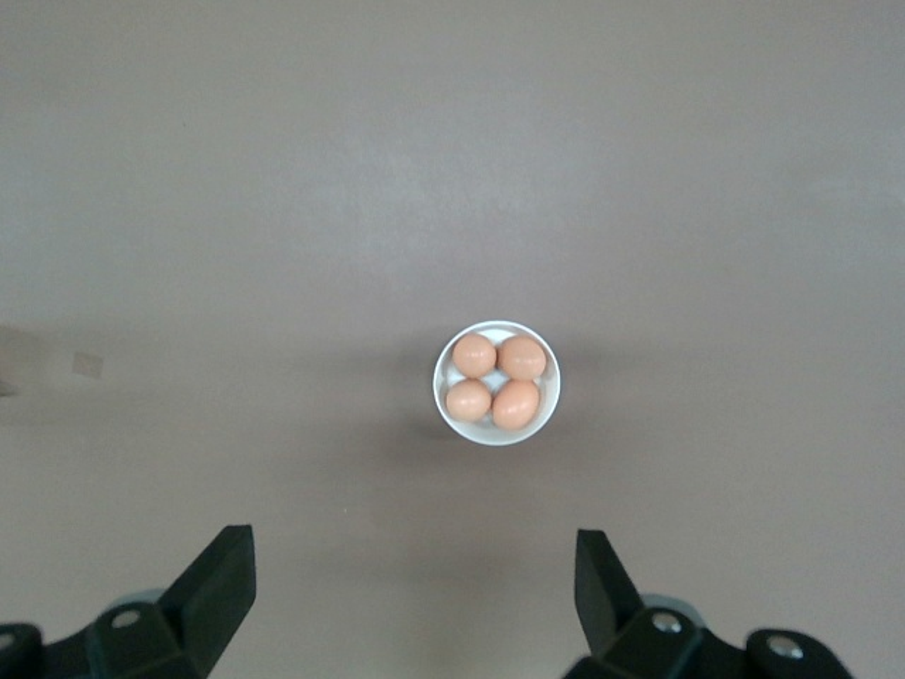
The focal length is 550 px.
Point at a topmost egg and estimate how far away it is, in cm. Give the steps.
Location: (473, 352)
Opposite edges: (459, 339), (490, 370)
Span in the image = sqrt((490 - 459)**2 + (370 - 339)**2) = 44 px
Real span ~ 4.1 cm
Depth = focal length * real span / span in the image = 550 * 4.1 / 44 = 51.2 cm
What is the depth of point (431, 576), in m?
0.59
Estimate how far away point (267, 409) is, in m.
0.57
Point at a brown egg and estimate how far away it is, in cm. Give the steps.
Location: (516, 402)
Opposite edges: (516, 381), (516, 429)
Span in the image = 429 - 381 = 48 px
Real span ~ 4.6 cm
Depth = focal length * real span / span in the image = 550 * 4.6 / 48 = 52.7 cm
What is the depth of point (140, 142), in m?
0.53
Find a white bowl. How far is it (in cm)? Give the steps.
Location: (485, 432)
Opposite edges: (433, 382), (559, 382)
Span in the image = 559 - 433 = 126 px
Real span ~ 12.1 cm
Depth = focal length * real span / span in the image = 550 * 12.1 / 126 = 52.8 cm
